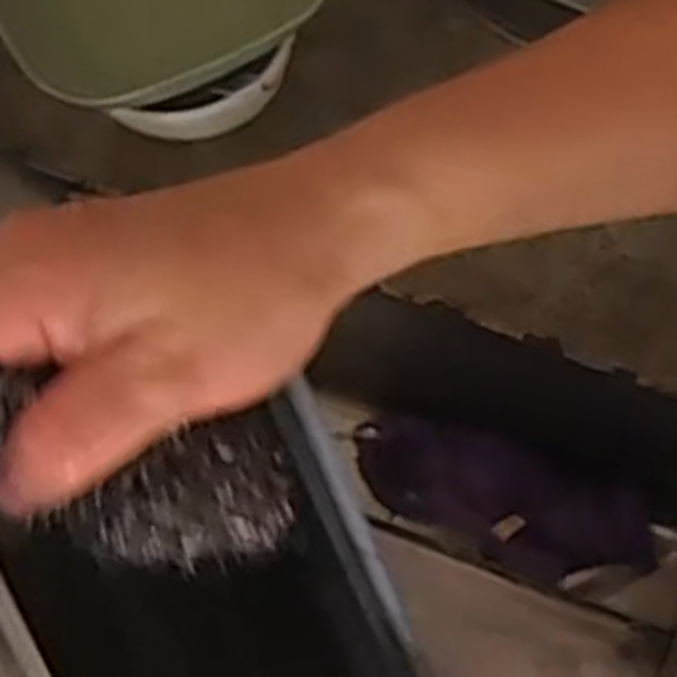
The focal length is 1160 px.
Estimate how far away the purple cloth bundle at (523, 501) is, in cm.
68.6
